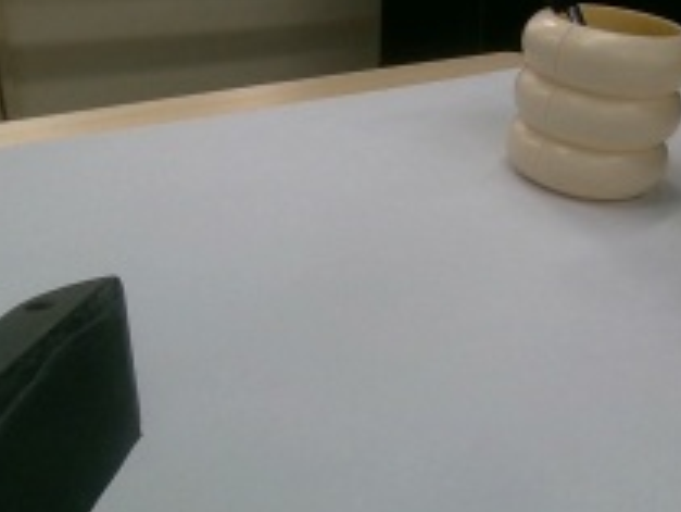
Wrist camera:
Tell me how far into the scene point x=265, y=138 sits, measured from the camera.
470 mm.
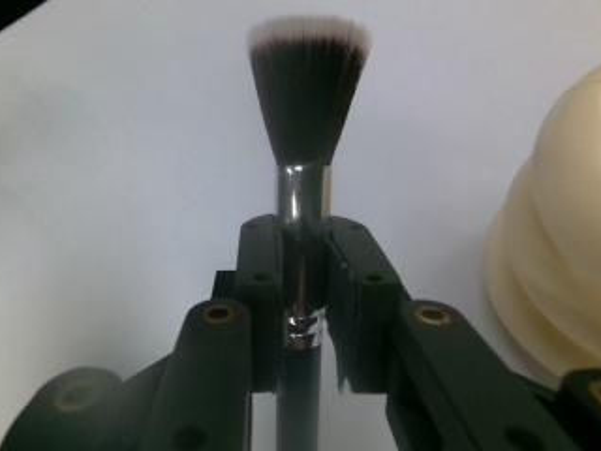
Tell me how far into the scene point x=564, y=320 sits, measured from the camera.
147 mm.
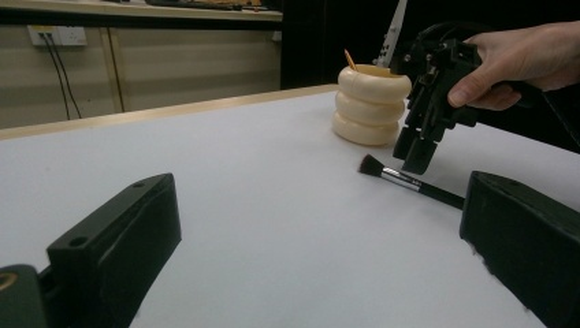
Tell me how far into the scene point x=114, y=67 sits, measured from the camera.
1343 mm.
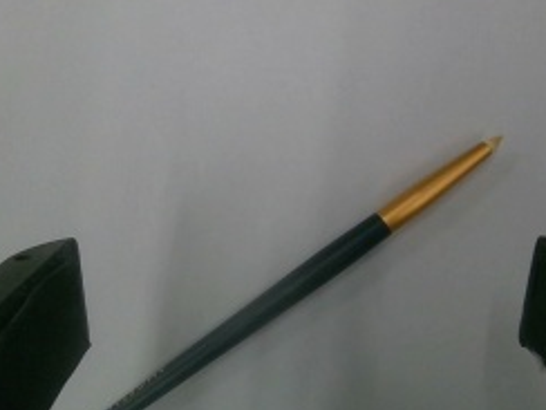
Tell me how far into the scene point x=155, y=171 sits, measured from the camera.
144 mm.
